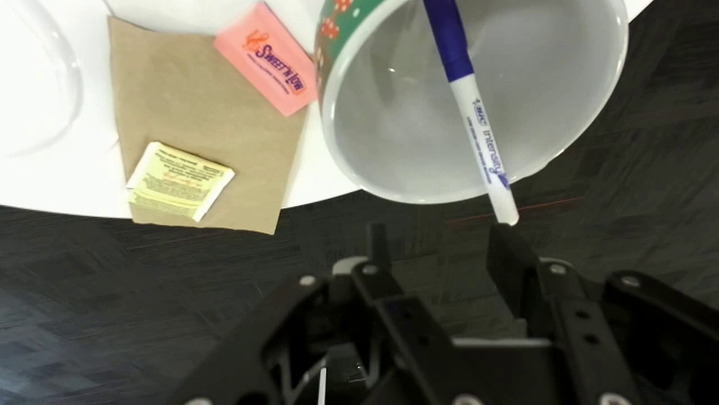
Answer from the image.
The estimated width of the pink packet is 3.5 cm.
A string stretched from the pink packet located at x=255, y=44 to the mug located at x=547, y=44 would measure 14.5 cm.
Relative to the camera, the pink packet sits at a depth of 22.0 cm.
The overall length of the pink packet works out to 5.9 cm.
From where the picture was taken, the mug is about 18.6 cm away.
